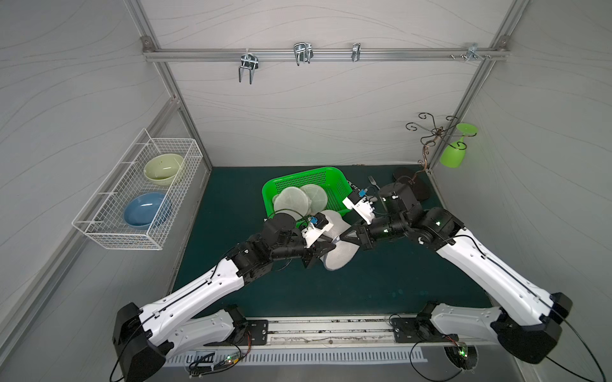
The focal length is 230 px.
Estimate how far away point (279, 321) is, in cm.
78.3
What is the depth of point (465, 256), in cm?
43.7
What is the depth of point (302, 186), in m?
1.109
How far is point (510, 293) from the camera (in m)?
0.402
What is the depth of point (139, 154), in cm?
72.0
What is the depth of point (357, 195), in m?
0.603
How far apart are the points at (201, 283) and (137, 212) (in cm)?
34.6
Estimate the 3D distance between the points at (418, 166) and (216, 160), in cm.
101.0
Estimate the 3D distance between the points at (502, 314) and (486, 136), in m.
0.671
